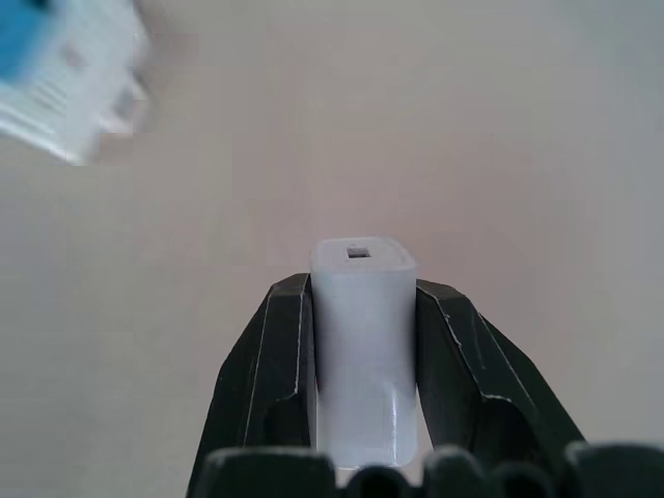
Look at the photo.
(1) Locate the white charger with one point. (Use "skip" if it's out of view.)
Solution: column 362, row 342
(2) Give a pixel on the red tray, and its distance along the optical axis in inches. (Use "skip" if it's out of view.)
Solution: skip
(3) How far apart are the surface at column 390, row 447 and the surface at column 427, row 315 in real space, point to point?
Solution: 1.3 in
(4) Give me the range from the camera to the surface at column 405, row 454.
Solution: 3.6 in
